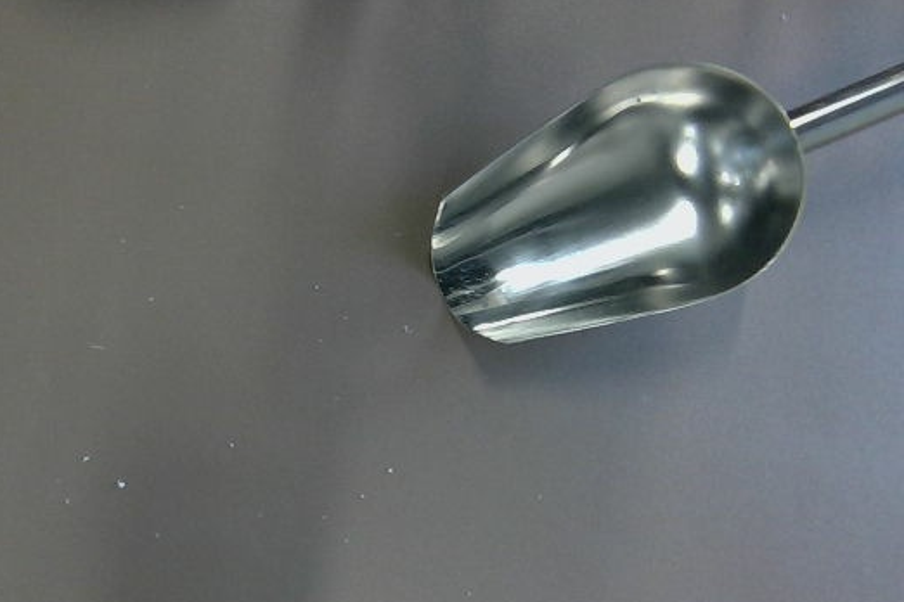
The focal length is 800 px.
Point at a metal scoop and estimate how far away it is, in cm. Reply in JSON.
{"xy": [655, 196], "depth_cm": 32.8}
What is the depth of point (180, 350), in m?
0.355
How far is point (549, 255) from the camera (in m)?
0.333
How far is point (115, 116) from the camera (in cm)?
36.8
